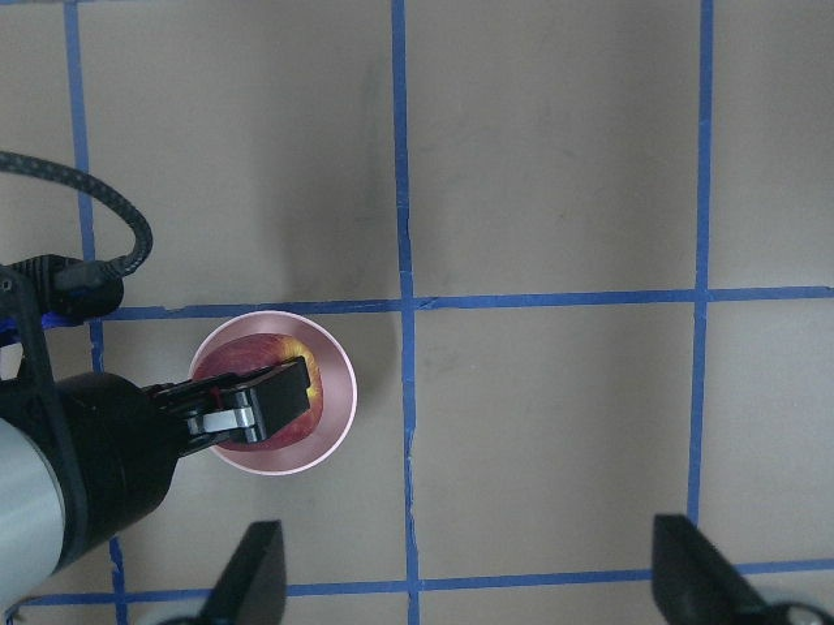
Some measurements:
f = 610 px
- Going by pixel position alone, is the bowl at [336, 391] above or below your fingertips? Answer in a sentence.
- The bowl at [336, 391] appears above the fingertips in the photo.
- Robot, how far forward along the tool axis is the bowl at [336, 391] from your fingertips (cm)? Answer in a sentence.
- In the pointing direction, the distance still to close between the jaws and the bowl at [336, 391] is 28.8 cm.
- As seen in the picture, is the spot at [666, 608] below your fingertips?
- Yes.
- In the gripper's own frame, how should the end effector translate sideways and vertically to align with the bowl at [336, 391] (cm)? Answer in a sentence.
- To line the gripper up with the bowl at [336, 391] in its own frame, it should move 7.6 cm to the left and 3.0 cm down.
